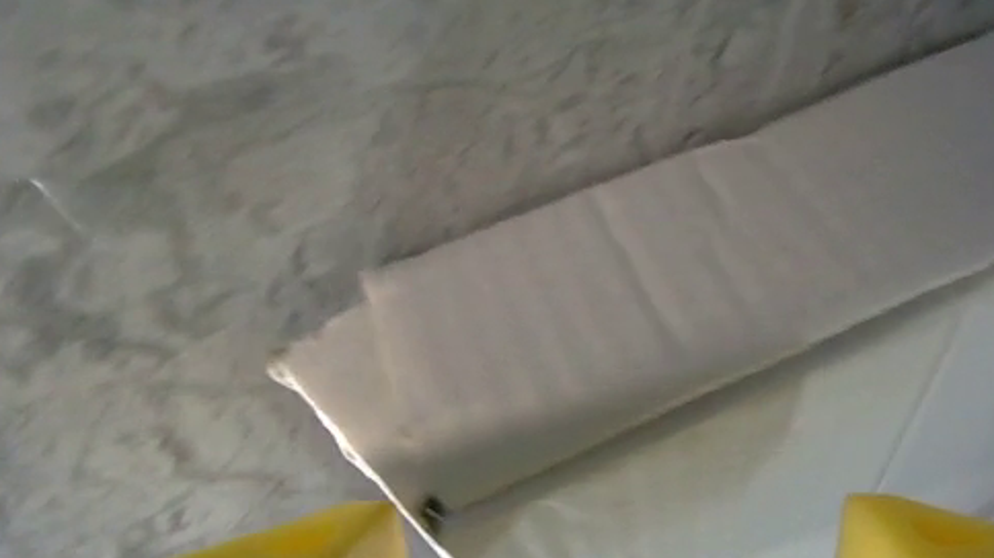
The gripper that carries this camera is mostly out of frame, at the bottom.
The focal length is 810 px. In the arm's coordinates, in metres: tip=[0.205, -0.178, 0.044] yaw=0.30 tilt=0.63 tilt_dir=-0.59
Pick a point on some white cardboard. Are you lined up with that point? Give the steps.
White cardboard: pixel (892, 290)
Going straight down, the gripper lands at: (514, 319)
Error right in the image ≈ 0.035 m
Error up in the image ≈ 0.023 m
Image right, in the arm's axes = (cos(yaw), sin(yaw)) = (cos(0.30), sin(0.30)) = (0.955, 0.296)
Image up, in the arm's axes = (-sin(yaw), cos(yaw)) = (-0.296, 0.955)
Move = error right × image right + error up × image up = 0.035 × (0.955, 0.296) + 0.023 × (-0.296, 0.955) = (0.027, 0.032) m
Target = tip + move = (0.205, -0.178) + (0.027, 0.032) = (0.232, -0.146) m
Distance to move = √(0.027² + 0.032²) = 0.042 m
Lined up (within 0.02 m)? 0.042 ≥ 0.02, so no
